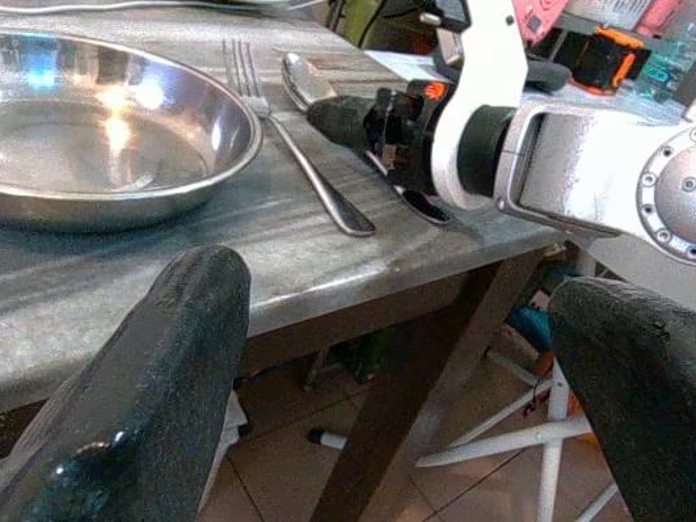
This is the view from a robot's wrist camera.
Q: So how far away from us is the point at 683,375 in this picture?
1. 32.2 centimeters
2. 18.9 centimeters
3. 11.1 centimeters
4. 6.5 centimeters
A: 4. 6.5 centimeters
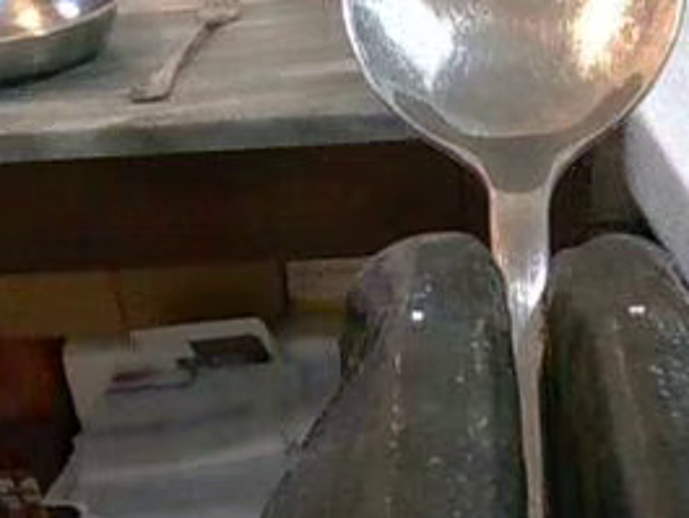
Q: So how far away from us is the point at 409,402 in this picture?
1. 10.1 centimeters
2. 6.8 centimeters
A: 2. 6.8 centimeters
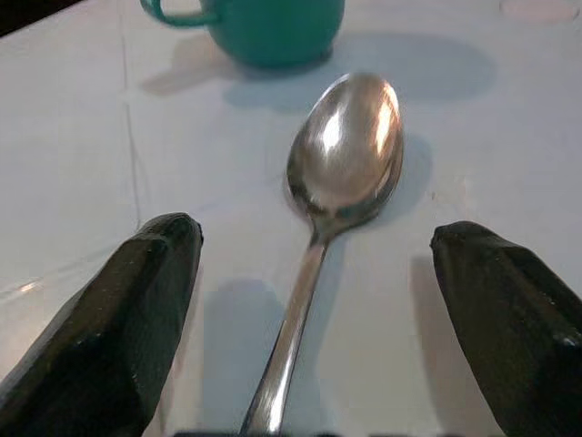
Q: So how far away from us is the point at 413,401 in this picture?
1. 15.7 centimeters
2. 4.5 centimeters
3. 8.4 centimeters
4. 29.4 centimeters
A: 3. 8.4 centimeters
